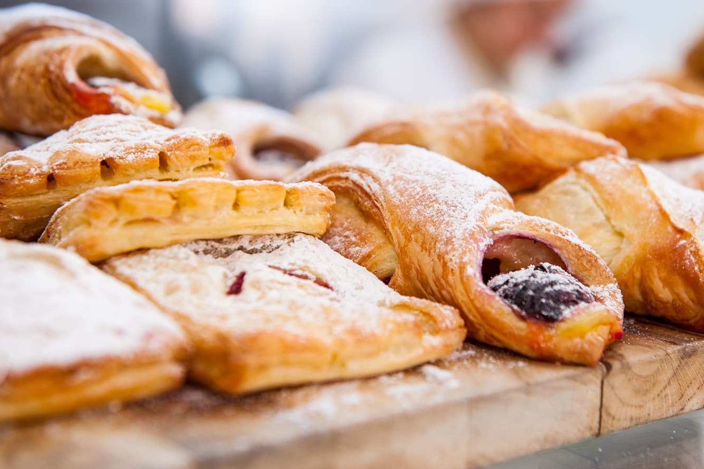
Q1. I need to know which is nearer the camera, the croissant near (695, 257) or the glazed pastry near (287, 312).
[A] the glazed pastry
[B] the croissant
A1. [A]

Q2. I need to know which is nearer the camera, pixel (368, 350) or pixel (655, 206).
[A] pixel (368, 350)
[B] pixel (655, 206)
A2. [A]

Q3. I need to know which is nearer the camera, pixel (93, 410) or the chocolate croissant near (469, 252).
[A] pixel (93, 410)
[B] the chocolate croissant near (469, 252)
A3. [A]

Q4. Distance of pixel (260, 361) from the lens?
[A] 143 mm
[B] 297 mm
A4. [B]

